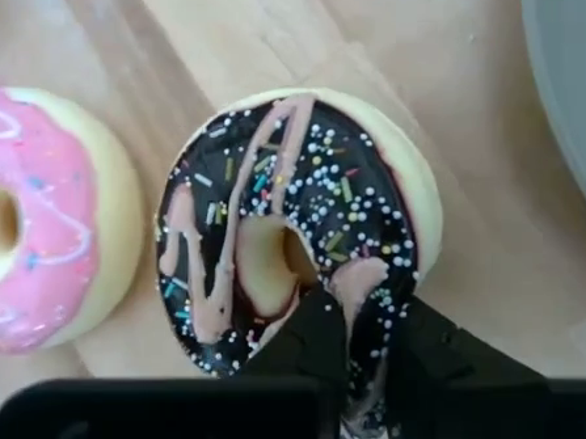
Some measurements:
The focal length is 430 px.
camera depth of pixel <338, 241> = 8.5cm
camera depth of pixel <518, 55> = 10.6cm
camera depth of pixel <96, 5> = 14.5cm
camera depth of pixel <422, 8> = 11.2cm
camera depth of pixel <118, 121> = 14.5cm
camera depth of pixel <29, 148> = 12.1cm
